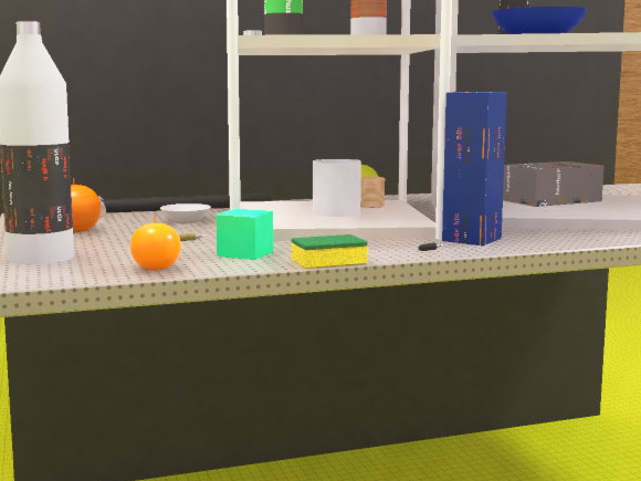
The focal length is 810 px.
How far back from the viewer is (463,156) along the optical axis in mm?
1170

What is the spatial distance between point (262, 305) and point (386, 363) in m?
0.336

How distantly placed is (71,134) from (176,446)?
70.2cm

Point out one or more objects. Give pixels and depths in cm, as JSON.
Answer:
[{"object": "hammer", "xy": [157, 202], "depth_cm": 147.4}, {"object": "cylinder", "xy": [371, 191], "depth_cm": 141.2}, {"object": "box", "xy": [553, 184], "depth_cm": 144.6}]

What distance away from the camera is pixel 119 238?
1224mm

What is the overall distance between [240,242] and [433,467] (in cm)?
96.6

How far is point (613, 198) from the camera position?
1.544 meters

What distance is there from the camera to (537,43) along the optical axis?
1.264 metres

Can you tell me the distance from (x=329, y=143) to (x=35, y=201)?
2.739ft

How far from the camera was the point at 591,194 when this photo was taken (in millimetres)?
1489

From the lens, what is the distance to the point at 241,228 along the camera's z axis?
107.4cm

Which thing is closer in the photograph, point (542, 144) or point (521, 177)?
point (521, 177)

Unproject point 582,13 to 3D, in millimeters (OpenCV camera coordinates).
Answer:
(418, -361, 1309)

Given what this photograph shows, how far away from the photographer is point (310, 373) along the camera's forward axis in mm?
1831

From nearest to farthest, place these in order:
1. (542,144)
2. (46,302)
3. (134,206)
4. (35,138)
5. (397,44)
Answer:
(46,302), (35,138), (397,44), (134,206), (542,144)

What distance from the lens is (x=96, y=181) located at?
159.8 cm

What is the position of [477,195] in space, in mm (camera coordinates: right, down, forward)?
(223, -65, 1167)

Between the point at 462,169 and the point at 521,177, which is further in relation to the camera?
the point at 521,177
